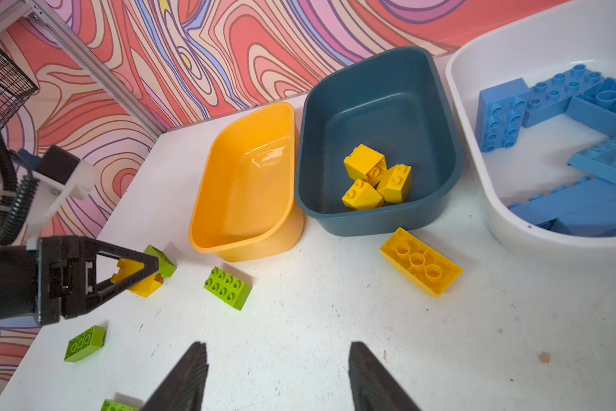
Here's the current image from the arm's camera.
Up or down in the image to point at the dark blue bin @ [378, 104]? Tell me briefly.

Shift up.

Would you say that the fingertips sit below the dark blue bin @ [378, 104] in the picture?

Yes.

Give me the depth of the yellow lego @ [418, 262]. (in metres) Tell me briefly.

0.236 m from the camera.

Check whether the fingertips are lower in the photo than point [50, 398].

No.

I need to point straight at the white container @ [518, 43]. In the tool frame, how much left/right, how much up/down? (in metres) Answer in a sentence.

It's 0.275 m right and 0.118 m up in the gripper's frame.

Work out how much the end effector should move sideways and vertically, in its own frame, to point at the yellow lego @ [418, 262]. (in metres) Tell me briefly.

You'd move 0.139 m right and 0.058 m down.

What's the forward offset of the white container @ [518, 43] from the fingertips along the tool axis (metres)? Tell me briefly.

About 0.262 m.

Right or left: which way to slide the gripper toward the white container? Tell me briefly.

Right, no doubt.

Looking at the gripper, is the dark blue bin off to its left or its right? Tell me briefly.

That's right.

